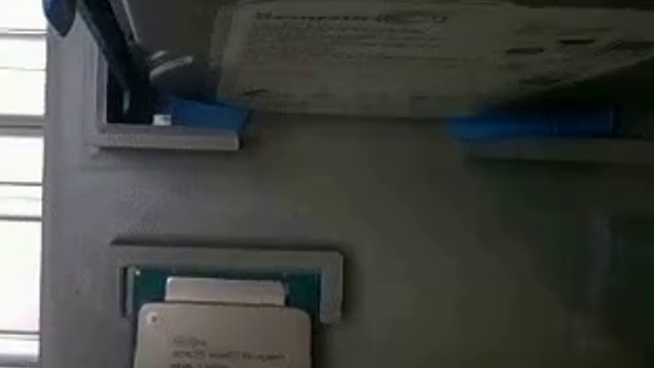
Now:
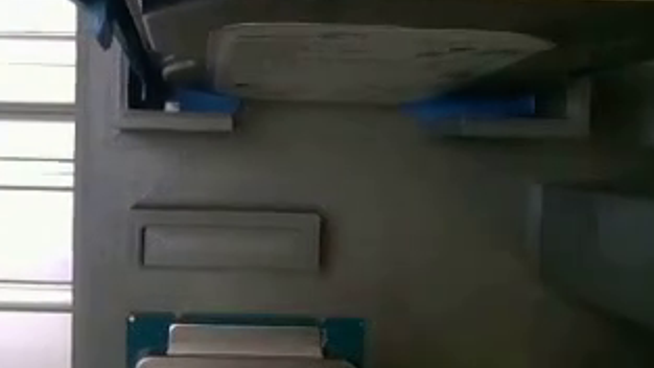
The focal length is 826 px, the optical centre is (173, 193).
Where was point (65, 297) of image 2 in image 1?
[31, 349]
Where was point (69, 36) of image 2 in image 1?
[39, 34]
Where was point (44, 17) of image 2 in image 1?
[10, 12]
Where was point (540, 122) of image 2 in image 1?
[621, 143]
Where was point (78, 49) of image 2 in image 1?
[48, 50]
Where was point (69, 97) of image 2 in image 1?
[38, 108]
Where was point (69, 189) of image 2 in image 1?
[37, 219]
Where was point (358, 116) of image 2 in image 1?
[388, 133]
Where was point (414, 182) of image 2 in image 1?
[456, 215]
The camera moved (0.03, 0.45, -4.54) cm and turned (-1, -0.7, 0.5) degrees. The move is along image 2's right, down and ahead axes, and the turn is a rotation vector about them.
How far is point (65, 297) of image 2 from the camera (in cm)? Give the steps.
Match in image 1: (31, 349)
Lens distortion: small
Corrected for the turn = (31, 349) rotated by (1, 0.7, -0.5) degrees = (43, 335)
Parallax in y = 335 - 297 = 38 px
Pixels from centre = 335 - 193 = 142 px
Depth = (focal length × move down - pixels from centre × move ahead) / parallax = (826 × 0.45 - 142 × (-4.54)) / 38 = (371.7 - (-644.68)) / 38 = 1016.38 / 38 = 26.7 cm
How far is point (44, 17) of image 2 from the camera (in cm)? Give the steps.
Match in image 1: (10, 12)
Lens distortion: small
Corrected for the turn = (10, 12) rotated by (1, 0.7, -0.5) degrees = (18, -1)
Parallax in x = 18 - 44 = -26 px
Pixels from centre = 18 - 173 = -155 px
Depth = (focal length × move right - pixels from centre × move ahead) / parallax = (826 × 0.03 - (-155) × (-4.54)) / (-26) = (24.78 - 703.7) / (-26) = -678.92 / (-26) = 26.1 cm
